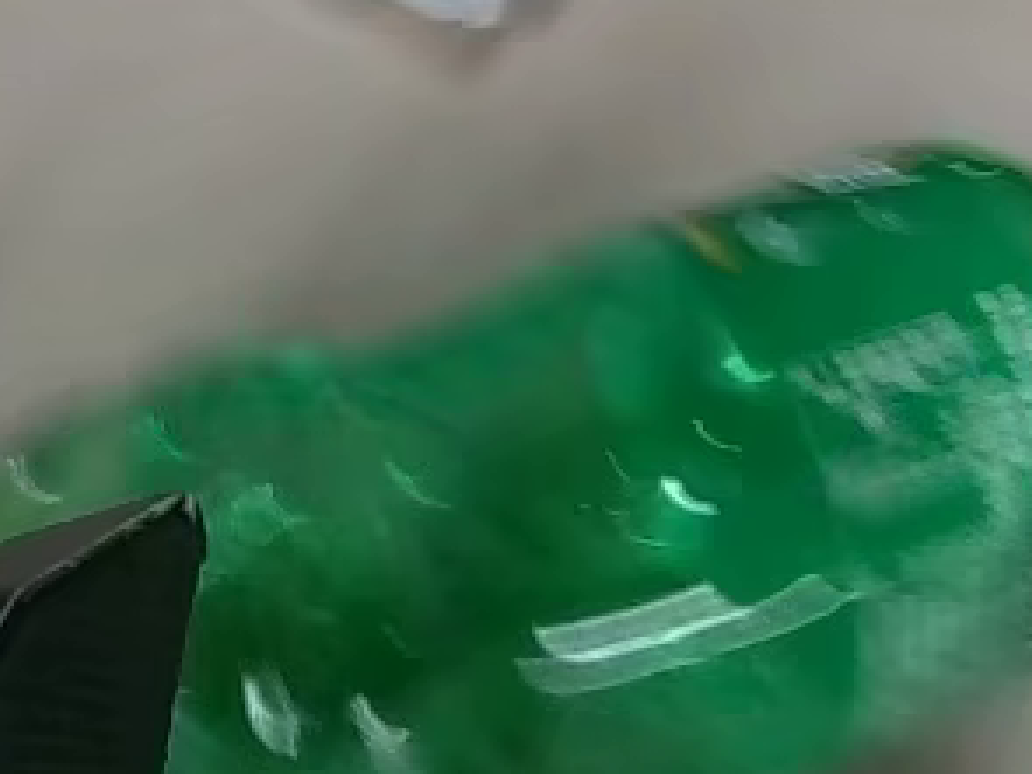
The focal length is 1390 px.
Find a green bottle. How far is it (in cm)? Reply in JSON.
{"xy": [648, 544], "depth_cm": 12.1}
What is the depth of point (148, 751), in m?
0.09
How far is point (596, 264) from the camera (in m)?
0.14
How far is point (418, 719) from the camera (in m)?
0.12
